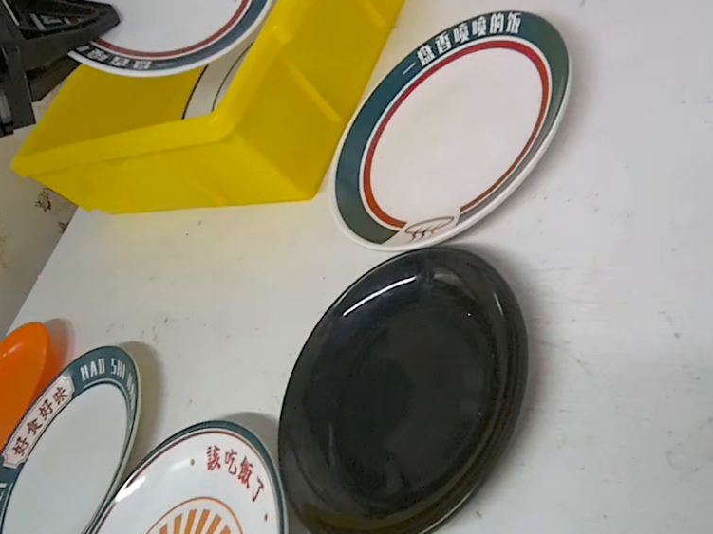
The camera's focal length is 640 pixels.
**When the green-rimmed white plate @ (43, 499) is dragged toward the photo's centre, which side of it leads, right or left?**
Right

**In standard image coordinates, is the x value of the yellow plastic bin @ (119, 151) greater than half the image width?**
No

